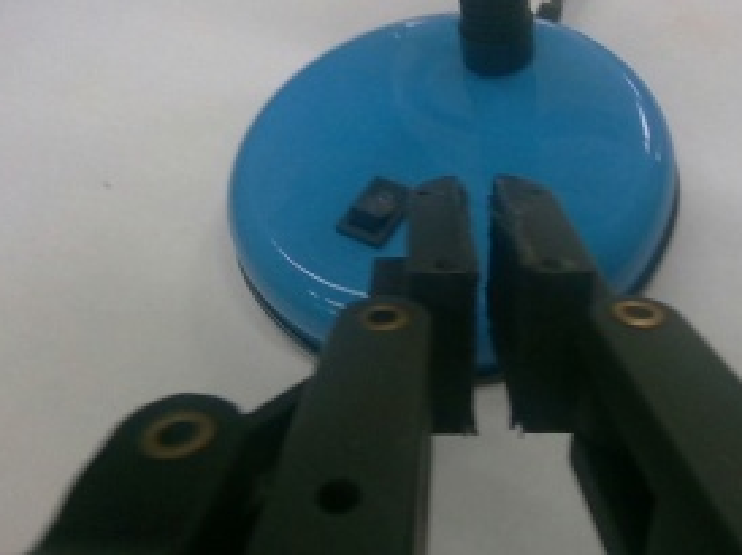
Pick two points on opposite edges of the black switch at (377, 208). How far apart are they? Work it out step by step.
Physical span ≈ 1.9 cm
Endpoints: (357, 240), (395, 183)
Span in pixels = √((395 - 357)² + (240 - 183)²) = 69 px
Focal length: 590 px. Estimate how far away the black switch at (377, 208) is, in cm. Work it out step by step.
Depth = focal length · physical span / span in pixels = 590 · 1.9 / 69 = 16.2 cm
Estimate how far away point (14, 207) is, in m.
0.219
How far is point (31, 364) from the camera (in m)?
0.176
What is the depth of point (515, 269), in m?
0.082
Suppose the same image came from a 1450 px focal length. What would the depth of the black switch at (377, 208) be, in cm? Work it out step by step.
Depth = focal length · physical span / span in pixels = 1450 · 1.9 / 69 = 39.9 cm
